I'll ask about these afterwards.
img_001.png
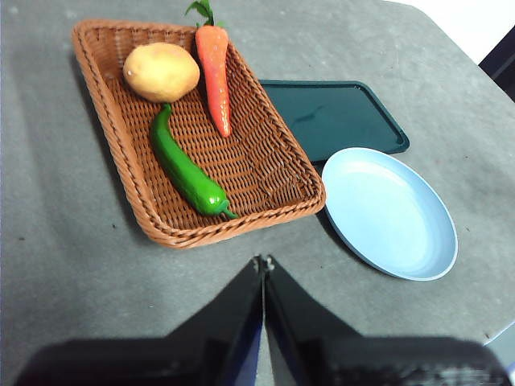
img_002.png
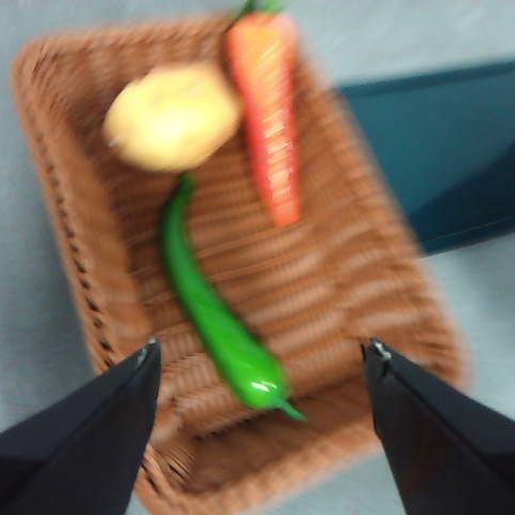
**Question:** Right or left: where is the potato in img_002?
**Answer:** left

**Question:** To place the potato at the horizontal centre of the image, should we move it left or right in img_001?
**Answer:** right

